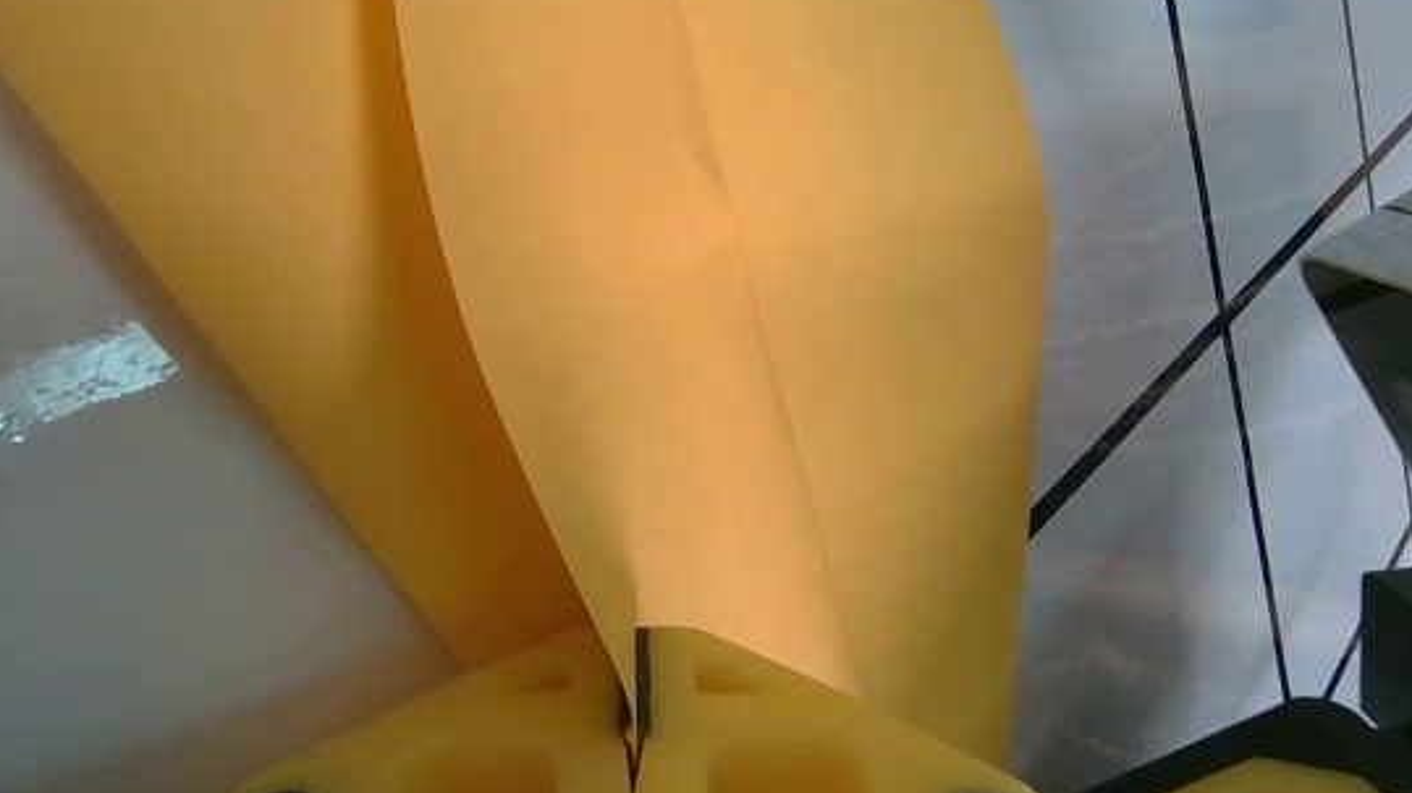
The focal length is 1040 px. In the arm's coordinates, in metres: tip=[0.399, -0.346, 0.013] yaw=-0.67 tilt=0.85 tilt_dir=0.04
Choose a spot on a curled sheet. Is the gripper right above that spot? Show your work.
Curled sheet: at (509, 35)
Going straight down, the gripper lands at: (618, 675)
Offset right in the picture ≈ -0.014 m
Offset up in the picture ≈ 0.056 m
Picture right, in the arm's axes = (cos(yaw), sin(yaw)) = (cos(-0.67), sin(-0.67)) = (0.784, -0.621)
Picture up, in the arm's axes = (-sin(yaw), cos(yaw)) = (0.621, 0.784)
Move = offset right · picture right + offset up · picture up = -0.014 · (0.784, -0.621) + 0.056 · (0.621, 0.784) = (0.024, 0.053) m
Goal = tip + move = (0.399, -0.346) + (0.024, 0.053) = (0.423, -0.293) m
Length of the move = √(0.024² + 0.053²) = 0.058 m
Lined up (within 0.02 m)? 0.058 ≥ 0.02, so no
